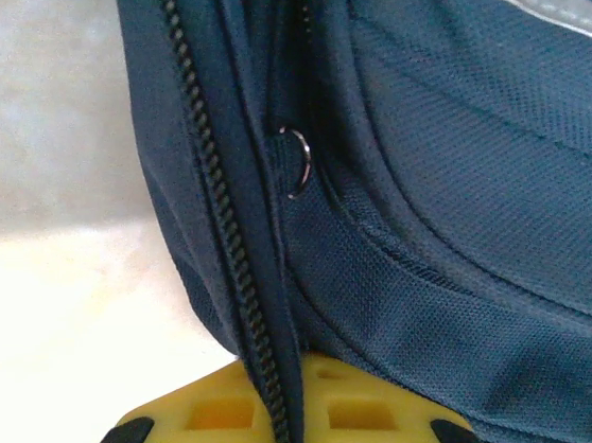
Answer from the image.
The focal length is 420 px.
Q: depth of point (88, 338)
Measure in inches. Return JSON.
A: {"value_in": 5.2}
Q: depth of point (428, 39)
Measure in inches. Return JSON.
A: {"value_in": 4.5}
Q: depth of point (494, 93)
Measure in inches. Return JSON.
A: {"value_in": 4.6}
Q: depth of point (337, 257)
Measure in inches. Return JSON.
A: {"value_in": 4.4}
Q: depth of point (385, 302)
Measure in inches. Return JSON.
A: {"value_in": 4.4}
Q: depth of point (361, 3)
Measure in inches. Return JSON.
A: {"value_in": 4.4}
